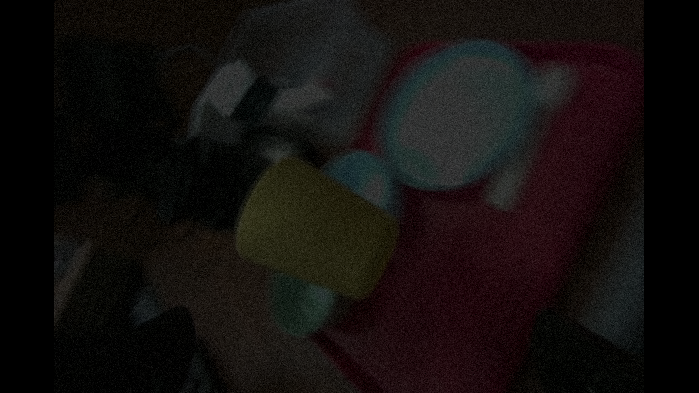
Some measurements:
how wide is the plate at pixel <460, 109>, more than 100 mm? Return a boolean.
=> true
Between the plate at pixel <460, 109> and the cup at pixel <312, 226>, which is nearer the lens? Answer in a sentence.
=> Of the cup at pixel <312, 226> and the plate at pixel <460, 109>, the shallower in depth is the cup.
